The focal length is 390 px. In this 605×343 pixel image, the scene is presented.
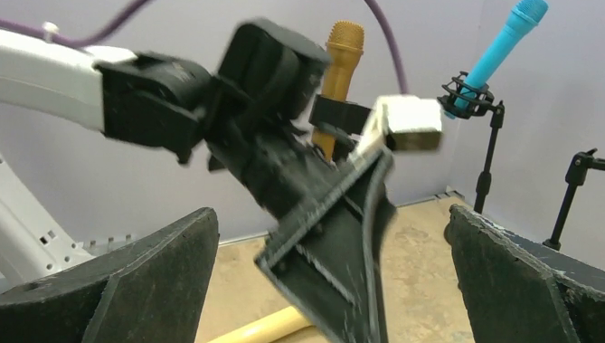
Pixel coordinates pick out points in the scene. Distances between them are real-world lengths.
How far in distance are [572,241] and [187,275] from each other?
0.786m

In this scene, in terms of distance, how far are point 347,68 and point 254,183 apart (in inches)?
10.13

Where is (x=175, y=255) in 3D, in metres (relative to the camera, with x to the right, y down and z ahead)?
(-0.037, 0.025, 0.120)

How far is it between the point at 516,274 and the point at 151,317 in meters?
0.093

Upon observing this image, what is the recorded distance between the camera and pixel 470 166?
914mm

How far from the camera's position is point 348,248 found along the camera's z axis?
221 millimetres

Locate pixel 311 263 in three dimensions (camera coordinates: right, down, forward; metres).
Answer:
(0.006, 0.052, 0.221)

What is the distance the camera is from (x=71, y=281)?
0.085 meters

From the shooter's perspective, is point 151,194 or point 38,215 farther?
point 151,194

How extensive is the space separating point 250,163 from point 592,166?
1.337 ft

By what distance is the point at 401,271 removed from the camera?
2.257ft

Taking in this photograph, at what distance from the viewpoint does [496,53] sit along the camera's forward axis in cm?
62.3

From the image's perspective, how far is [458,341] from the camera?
548 mm

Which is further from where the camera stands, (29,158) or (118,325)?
(29,158)

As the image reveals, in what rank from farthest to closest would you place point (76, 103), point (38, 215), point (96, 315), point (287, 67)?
point (38, 215), point (76, 103), point (287, 67), point (96, 315)

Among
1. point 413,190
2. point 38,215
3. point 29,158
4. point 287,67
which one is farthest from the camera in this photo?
point 413,190

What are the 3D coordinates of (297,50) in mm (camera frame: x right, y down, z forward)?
(-3, -81, 261)

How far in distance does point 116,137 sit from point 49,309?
0.826 feet

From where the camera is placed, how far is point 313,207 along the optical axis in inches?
8.72

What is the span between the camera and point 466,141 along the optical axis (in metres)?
0.917

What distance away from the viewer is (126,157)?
70.5cm

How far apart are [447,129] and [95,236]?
784 mm
